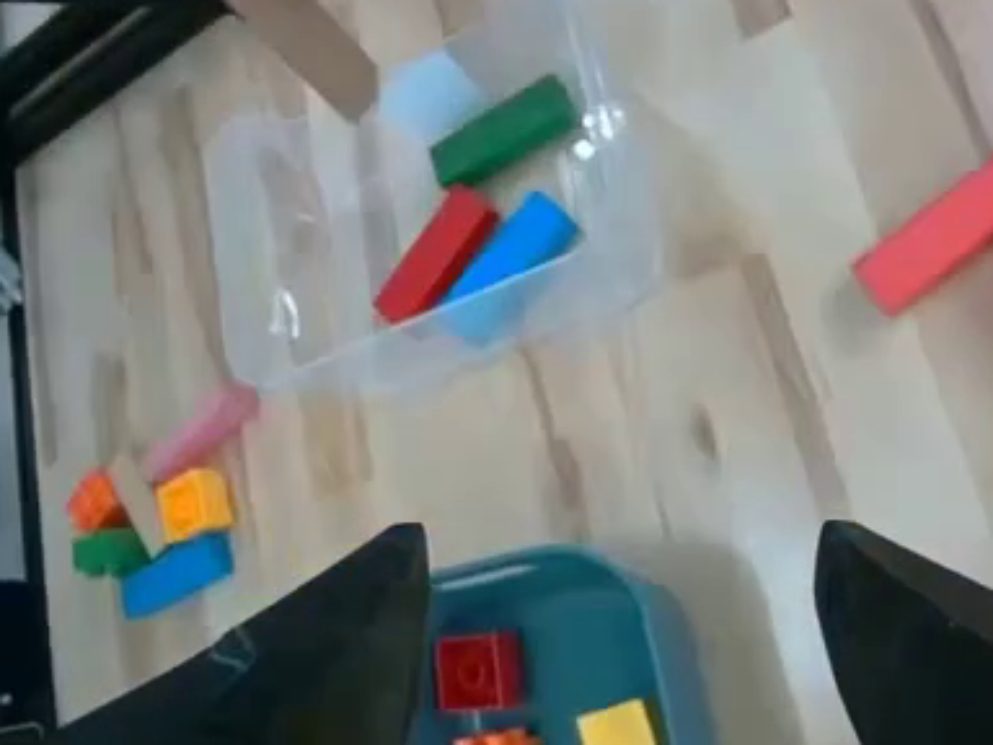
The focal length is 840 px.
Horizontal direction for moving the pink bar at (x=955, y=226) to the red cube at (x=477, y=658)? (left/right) left
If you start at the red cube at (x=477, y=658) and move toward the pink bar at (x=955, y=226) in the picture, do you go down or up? up
